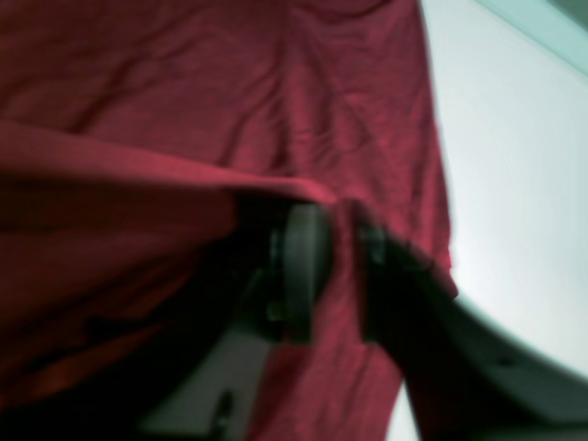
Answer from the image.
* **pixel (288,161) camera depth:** 217 millimeters
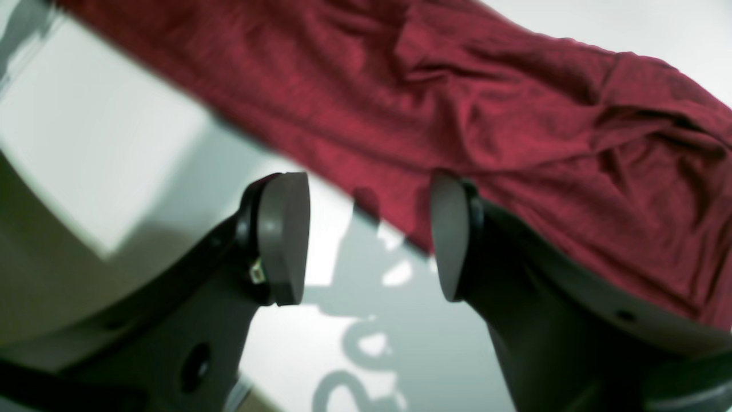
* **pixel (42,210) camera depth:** 254 millimeters
